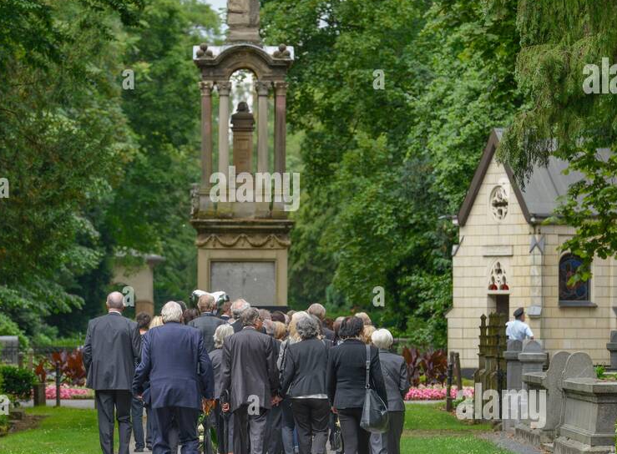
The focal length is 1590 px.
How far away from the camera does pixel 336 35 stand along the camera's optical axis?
48902mm

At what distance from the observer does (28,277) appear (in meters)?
36.2

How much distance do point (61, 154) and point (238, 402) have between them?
16.3m

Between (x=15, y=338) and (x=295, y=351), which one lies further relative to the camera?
(x=15, y=338)

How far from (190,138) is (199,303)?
141 feet

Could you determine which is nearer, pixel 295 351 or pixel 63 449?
pixel 295 351

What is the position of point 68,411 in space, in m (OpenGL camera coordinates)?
(-4.98, -3.82, -32.88)

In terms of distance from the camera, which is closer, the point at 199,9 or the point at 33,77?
the point at 33,77

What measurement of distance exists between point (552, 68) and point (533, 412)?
5.27 metres

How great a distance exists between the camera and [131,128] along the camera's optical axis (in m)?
53.8

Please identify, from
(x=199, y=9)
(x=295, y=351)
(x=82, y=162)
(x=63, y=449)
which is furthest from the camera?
(x=199, y=9)

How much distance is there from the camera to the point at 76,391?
4073cm

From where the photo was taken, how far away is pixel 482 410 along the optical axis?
28.4 meters

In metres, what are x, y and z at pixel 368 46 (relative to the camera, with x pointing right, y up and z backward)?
(1.76, 5.28, -46.65)

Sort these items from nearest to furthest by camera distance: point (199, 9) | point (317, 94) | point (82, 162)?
point (82, 162)
point (317, 94)
point (199, 9)

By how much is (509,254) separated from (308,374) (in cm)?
2682

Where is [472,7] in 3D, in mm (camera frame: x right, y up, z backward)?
(2941, 3921, -28617)

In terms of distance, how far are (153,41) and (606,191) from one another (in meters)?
32.4

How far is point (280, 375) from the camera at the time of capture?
60.8 ft

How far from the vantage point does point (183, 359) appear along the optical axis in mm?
16075

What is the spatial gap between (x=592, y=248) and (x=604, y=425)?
733cm

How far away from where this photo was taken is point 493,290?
44.6m

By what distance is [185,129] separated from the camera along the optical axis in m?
56.4
